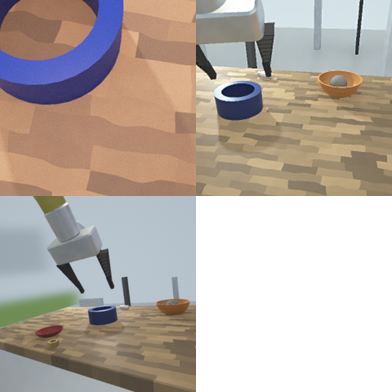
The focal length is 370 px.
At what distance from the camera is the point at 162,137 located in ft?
0.854

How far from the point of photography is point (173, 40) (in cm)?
27.9

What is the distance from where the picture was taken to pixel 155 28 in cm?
28.2

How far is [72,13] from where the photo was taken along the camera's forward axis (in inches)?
11.31

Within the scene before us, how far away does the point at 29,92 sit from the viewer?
239mm

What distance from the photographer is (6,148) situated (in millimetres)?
261
